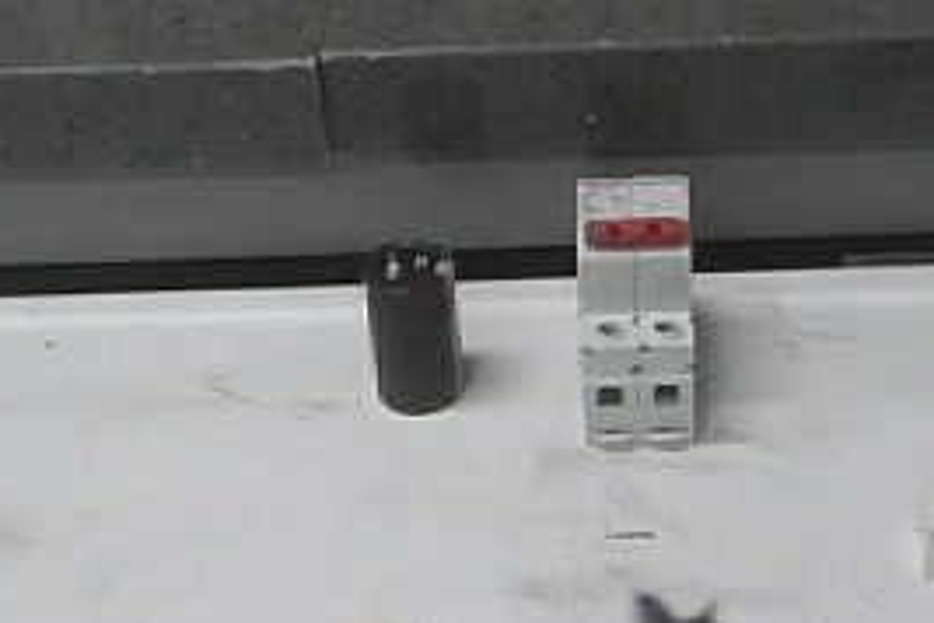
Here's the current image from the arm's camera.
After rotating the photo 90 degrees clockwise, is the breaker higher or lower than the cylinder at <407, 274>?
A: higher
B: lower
B: lower
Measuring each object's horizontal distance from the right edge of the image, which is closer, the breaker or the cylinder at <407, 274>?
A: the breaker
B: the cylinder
A: the breaker
